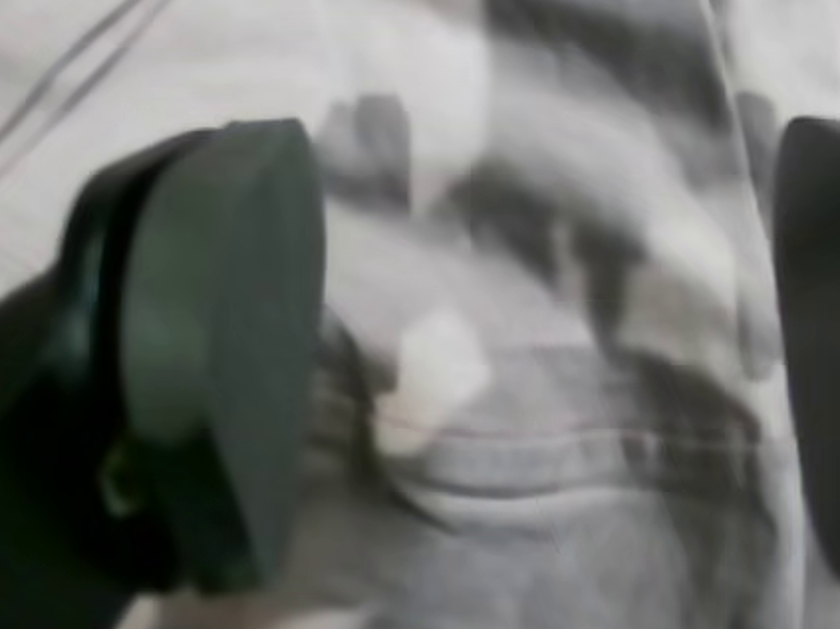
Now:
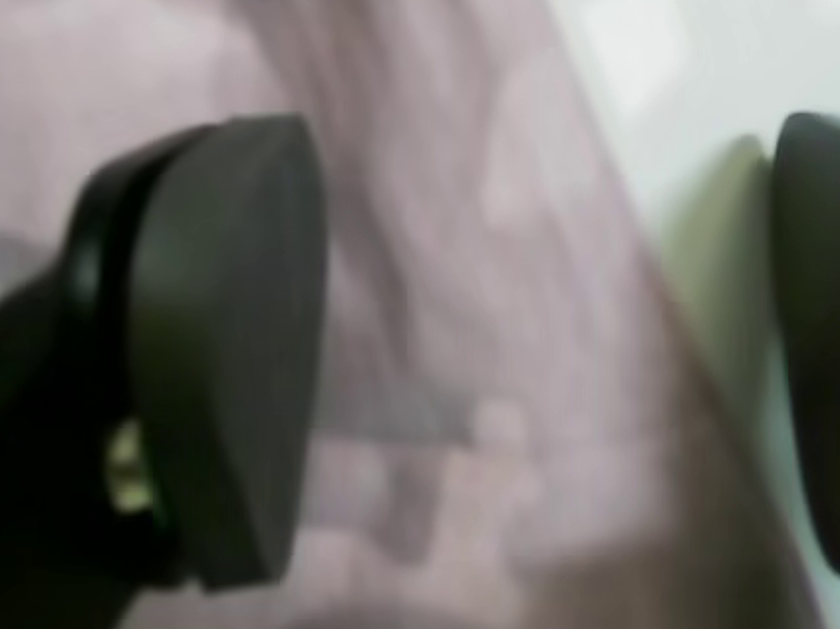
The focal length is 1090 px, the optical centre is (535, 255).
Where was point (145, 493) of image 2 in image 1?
on the gripper
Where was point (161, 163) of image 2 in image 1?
on the gripper
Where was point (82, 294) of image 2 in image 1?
on the gripper
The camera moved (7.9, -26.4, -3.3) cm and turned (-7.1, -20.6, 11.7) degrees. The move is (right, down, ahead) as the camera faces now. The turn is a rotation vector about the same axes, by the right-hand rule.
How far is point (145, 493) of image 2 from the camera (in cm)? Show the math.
In image 1: it moves with the camera, so can't triangulate
Depth by eye ≈ 8.4 cm
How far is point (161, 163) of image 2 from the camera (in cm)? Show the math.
In image 1: it moves with the camera, so can't triangulate
Depth by eye ≈ 9.0 cm
